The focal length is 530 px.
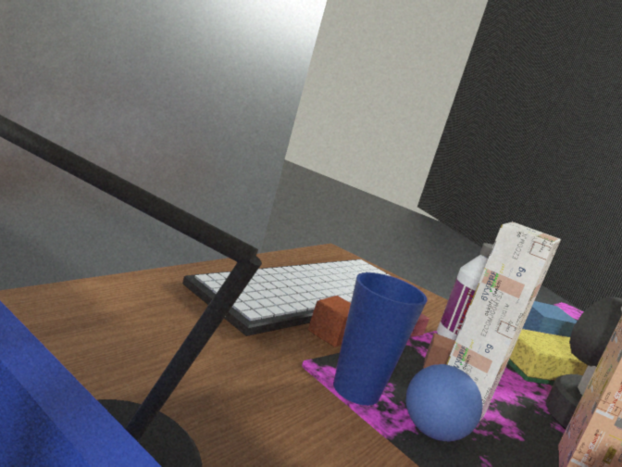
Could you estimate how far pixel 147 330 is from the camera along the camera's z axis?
0.535m

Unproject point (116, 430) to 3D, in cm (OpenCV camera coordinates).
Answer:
(-7.3, 7.4, 19.7)

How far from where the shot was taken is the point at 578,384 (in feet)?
2.021

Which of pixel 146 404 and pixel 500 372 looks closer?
pixel 146 404

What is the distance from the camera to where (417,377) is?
49.1cm

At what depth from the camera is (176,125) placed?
83.4 centimetres

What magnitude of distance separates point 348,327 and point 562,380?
0.276m

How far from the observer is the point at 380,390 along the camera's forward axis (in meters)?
0.515

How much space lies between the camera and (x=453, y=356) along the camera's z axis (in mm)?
535

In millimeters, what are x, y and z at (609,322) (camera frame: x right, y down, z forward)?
(306, 92, 571)

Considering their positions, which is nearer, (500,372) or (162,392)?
(162,392)

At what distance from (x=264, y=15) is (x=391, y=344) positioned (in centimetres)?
63.3

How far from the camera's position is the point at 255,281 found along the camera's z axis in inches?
27.30

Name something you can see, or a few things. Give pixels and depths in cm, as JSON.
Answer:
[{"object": "box", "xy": [502, 305], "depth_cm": 50.6}, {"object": "ball", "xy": [444, 402], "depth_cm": 46.4}, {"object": "keyboard", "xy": [281, 293], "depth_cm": 67.8}, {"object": "cup", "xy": [375, 334], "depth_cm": 48.6}]

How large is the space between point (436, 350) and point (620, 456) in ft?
0.641

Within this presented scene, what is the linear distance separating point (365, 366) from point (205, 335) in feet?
0.762

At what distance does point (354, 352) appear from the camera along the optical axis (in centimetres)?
50.0
